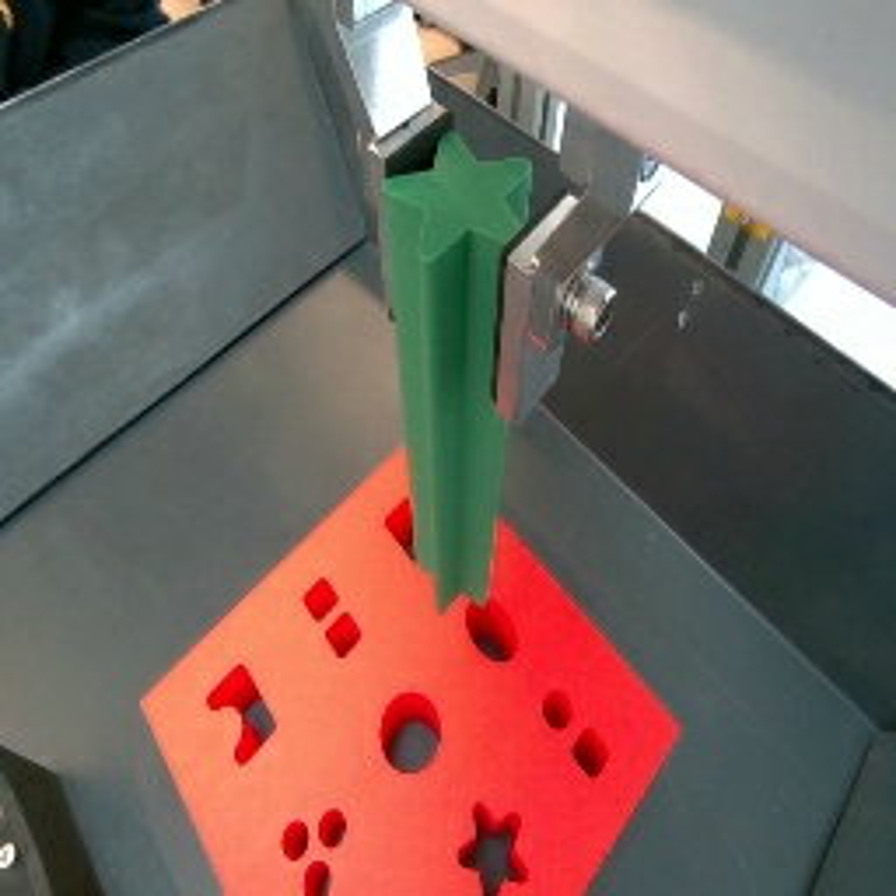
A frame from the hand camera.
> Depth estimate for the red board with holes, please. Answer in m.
0.321 m.
